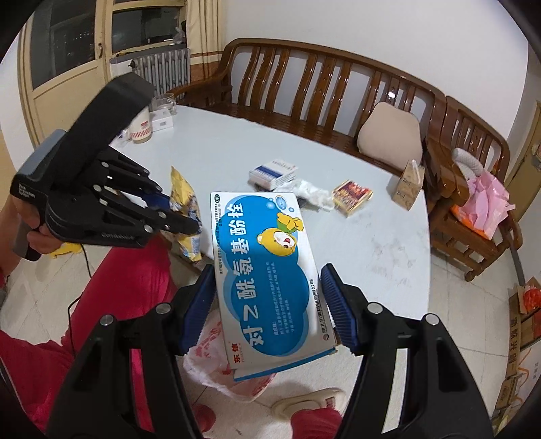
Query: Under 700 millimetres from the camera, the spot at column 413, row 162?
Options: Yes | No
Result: Yes
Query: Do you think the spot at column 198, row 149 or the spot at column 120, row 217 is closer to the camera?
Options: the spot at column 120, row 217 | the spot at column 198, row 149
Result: the spot at column 120, row 217
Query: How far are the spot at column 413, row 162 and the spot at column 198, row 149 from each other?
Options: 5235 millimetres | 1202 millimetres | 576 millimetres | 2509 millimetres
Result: 576 millimetres
